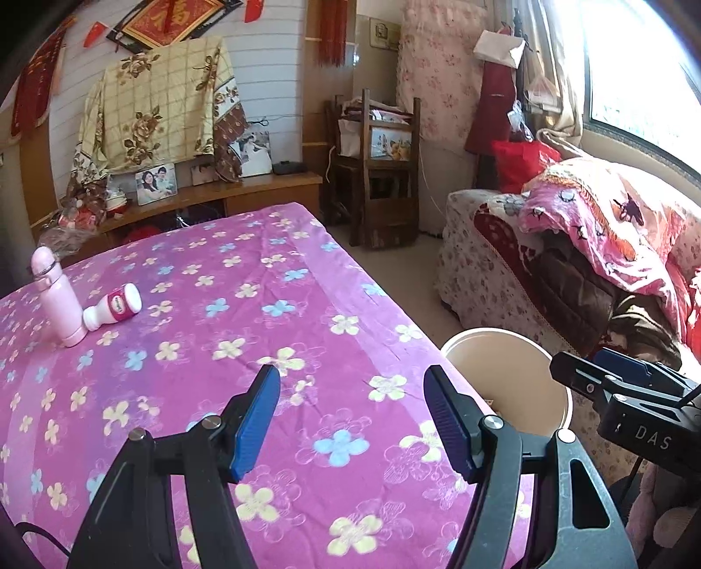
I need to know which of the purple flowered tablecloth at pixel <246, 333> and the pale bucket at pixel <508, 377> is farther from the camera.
The pale bucket
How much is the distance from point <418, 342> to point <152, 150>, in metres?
About 1.639 m
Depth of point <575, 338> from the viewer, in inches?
About 18.6 in
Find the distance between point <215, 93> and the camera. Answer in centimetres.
About 95.2 cm
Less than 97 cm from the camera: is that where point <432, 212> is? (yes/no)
No
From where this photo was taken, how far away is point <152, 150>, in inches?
About 40.1 in
